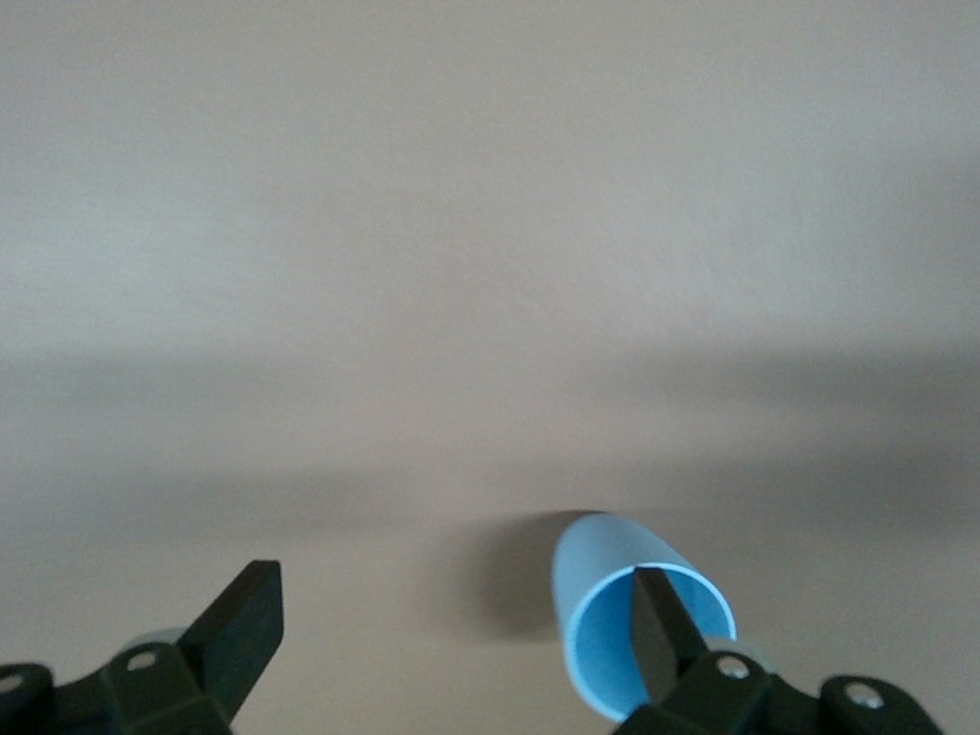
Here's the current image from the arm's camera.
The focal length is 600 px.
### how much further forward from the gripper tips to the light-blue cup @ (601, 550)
128 millimetres

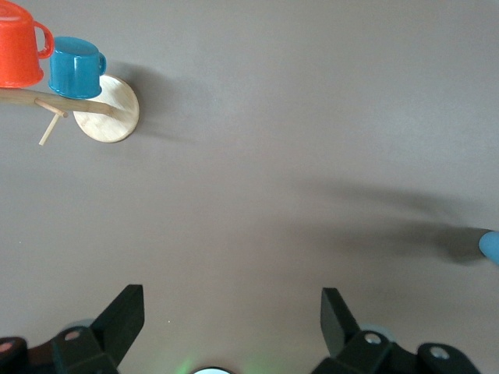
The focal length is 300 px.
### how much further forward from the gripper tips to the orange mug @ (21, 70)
189 millimetres

